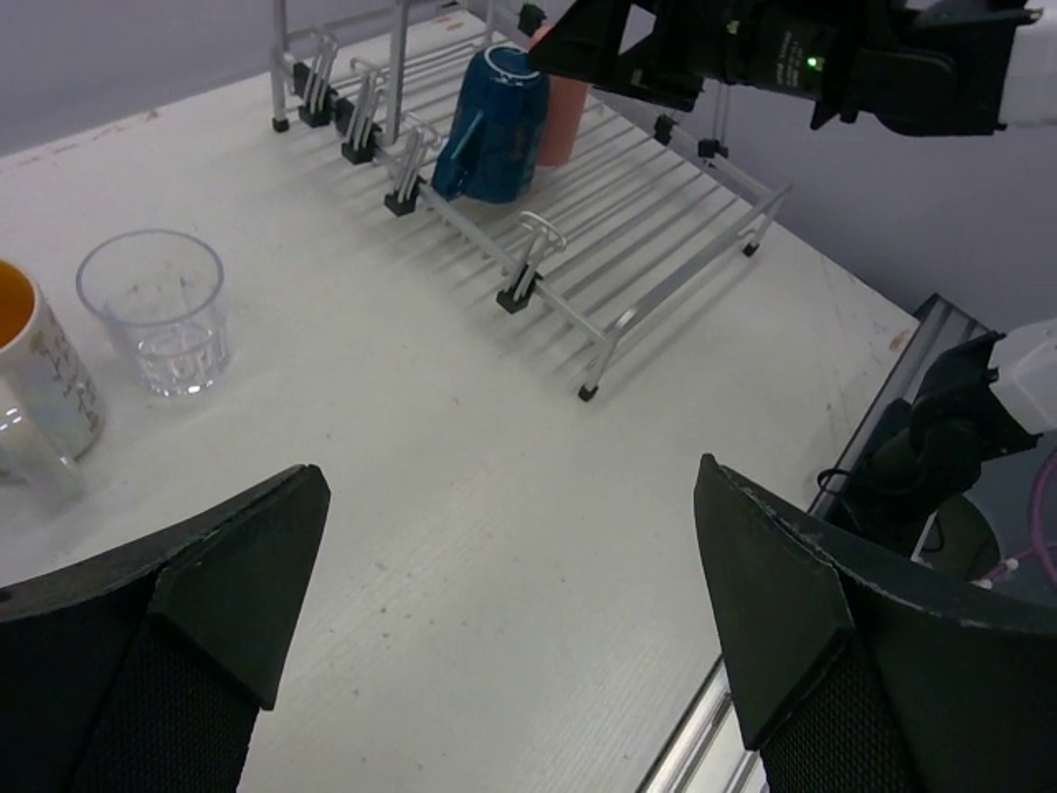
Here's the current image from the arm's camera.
Measured across, the mug seen at (486,164) comes to 3 inches.
At full length, the mug seen at (486,164) measures close to 5 inches.
From the viewpoint of this photo, the pink cup is 24 inches away.
